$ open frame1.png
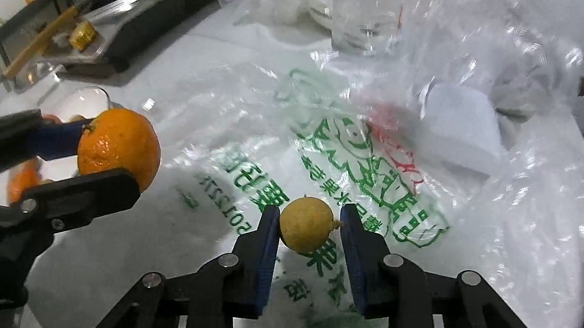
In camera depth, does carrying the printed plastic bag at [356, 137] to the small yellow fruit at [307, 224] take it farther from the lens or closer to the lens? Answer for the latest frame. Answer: closer
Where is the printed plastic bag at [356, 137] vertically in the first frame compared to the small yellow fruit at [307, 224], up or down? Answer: up
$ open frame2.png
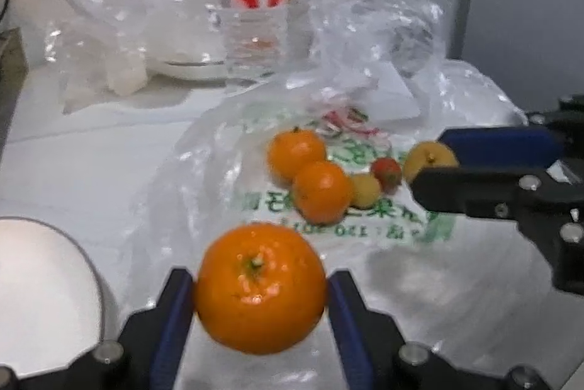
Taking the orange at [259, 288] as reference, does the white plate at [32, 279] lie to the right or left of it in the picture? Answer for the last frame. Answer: left
